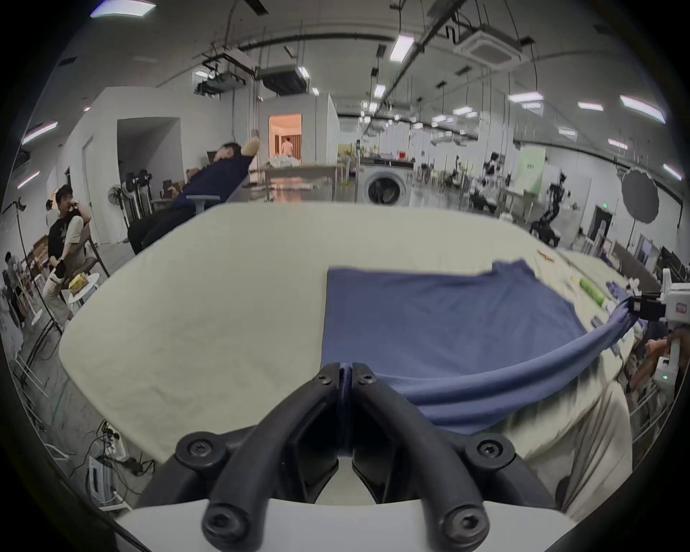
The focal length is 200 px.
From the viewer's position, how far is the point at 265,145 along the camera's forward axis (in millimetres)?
5665

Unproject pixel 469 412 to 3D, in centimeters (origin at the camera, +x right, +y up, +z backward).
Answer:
(12.6, -13.9, -15.1)

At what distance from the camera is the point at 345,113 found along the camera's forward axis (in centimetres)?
610.9

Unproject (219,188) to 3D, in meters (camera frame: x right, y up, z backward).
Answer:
(-0.907, 0.628, -1.194)

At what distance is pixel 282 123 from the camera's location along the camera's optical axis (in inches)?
212.66

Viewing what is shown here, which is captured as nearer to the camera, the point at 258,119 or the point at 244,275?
the point at 244,275

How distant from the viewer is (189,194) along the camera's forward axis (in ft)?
3.485

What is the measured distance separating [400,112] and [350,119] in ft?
6.422

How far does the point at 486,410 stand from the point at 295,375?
0.240m

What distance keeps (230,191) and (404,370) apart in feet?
5.213

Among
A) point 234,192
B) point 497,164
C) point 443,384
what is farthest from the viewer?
point 497,164

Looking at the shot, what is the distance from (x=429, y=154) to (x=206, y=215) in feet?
27.182

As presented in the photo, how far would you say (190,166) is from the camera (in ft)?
12.324

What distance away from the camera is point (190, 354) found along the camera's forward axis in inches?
9.77

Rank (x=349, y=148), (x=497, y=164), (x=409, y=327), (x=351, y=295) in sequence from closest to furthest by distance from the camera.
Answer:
(x=409, y=327), (x=351, y=295), (x=497, y=164), (x=349, y=148)

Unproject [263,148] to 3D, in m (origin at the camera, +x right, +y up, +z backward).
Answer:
(-2.812, 4.352, -5.723)

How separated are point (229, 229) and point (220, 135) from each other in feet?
21.299

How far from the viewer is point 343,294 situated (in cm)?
40.5

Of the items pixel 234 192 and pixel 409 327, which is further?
pixel 234 192

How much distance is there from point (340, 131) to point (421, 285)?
26.787 ft

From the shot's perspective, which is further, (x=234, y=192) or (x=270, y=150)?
(x=270, y=150)

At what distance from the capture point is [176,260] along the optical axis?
1.612ft

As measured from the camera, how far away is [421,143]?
6.439 m
